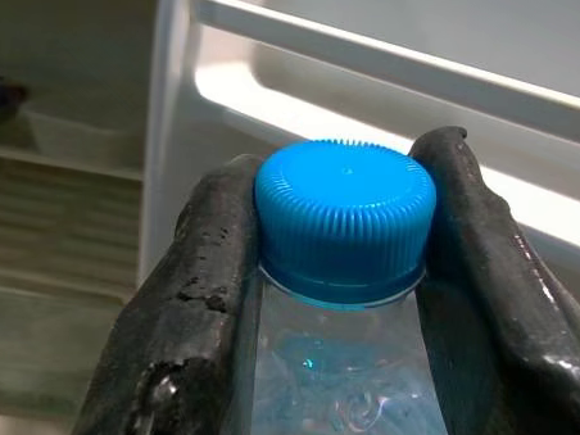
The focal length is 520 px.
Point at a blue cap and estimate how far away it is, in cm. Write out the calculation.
Position in the image: (343, 212)
Opposite edges: (258, 215), (429, 231)
Span in the image = sqrt((429 - 258)^2 + (231 - 215)^2) = 172 px
Physical span ≈ 2.6 cm
Depth = focal length * physical span / span in the image = 520 * 2.6 / 172 = 7.9 cm
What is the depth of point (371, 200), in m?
0.07
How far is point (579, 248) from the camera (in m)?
0.18
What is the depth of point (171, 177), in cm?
28.3
